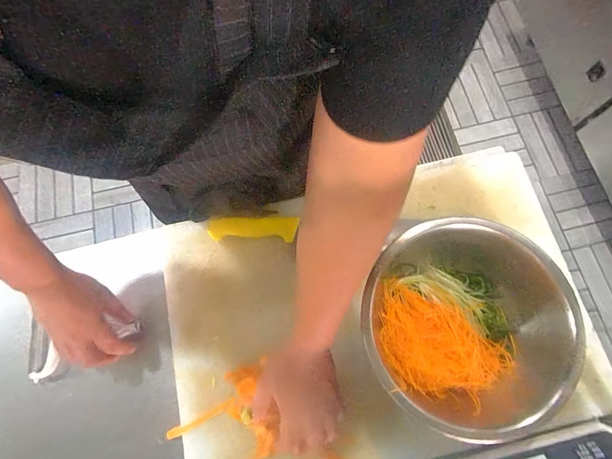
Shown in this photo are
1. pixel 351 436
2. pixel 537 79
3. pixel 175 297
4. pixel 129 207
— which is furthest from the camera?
pixel 537 79

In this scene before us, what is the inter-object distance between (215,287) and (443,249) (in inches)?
13.96

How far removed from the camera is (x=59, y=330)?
0.436 metres

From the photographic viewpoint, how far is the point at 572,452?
435mm

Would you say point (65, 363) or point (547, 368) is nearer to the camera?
point (547, 368)

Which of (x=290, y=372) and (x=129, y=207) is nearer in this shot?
(x=290, y=372)

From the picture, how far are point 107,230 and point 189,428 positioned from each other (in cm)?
38.2

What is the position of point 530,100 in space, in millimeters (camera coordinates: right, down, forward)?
(1100, -630, 1625)

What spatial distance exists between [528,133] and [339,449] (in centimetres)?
173.1

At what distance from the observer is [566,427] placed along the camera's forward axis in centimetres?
46.7

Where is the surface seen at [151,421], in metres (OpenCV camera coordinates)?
(-0.244, 0.304, 0.528)

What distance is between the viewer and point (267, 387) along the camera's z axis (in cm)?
42.8

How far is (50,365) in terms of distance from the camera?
499 millimetres

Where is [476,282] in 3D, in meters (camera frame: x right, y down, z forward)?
(0.248, 0.077, 0.480)

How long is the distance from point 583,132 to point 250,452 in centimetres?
173.8

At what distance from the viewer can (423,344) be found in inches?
16.99

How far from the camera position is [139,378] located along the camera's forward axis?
0.506 m

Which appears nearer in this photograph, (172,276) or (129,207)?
(172,276)

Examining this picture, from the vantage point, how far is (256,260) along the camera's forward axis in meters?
0.530

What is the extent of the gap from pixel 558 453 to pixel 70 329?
26.18 inches

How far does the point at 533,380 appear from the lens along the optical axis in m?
0.432

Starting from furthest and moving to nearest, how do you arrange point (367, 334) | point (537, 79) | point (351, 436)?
point (537, 79), point (351, 436), point (367, 334)

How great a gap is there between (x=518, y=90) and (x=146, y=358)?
2003 mm
